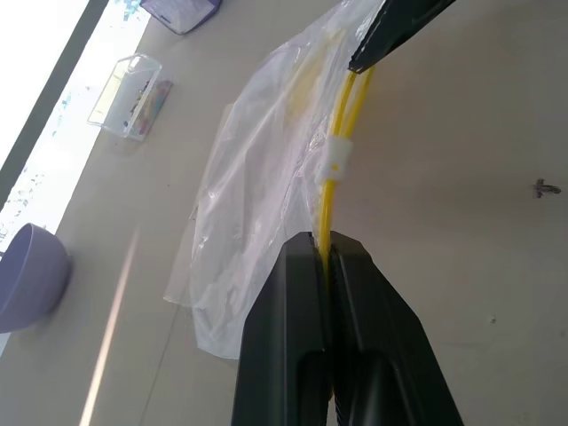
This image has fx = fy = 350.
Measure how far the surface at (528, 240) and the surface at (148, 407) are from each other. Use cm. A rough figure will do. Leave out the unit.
23
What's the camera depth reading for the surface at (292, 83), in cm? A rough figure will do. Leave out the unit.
19
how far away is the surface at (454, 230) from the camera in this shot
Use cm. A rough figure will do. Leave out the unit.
13
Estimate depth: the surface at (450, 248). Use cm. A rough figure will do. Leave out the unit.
13
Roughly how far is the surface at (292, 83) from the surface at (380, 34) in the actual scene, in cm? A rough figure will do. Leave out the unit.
11
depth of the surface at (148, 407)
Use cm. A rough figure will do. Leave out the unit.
22
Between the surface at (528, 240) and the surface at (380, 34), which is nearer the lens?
surface at (380, 34)
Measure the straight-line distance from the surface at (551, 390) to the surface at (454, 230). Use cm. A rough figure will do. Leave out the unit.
6
